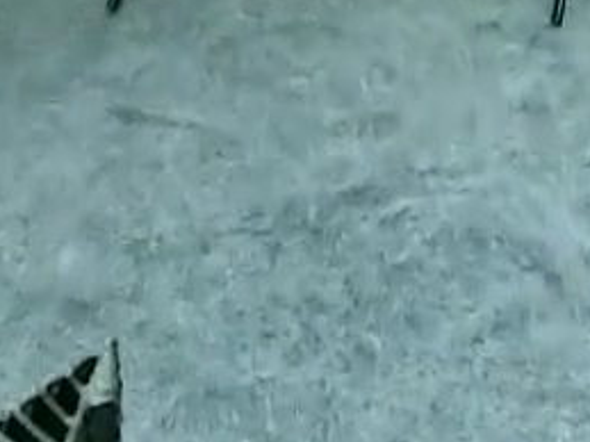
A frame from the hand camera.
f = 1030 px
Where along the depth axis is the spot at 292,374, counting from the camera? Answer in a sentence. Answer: Looking through the camera, the spot at 292,374 is about 25.8 cm away.
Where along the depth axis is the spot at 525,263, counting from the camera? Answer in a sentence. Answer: Looking through the camera, the spot at 525,263 is about 28.4 cm away.
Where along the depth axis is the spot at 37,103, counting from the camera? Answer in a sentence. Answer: Looking through the camera, the spot at 37,103 is about 29.7 cm away.
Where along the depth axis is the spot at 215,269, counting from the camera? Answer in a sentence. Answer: Looking through the camera, the spot at 215,269 is about 27.2 cm away.
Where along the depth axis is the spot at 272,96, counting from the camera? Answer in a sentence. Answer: Looking through the camera, the spot at 272,96 is about 30.8 cm away.
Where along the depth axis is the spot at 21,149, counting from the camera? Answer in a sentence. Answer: Looking through the camera, the spot at 21,149 is about 28.8 cm away.
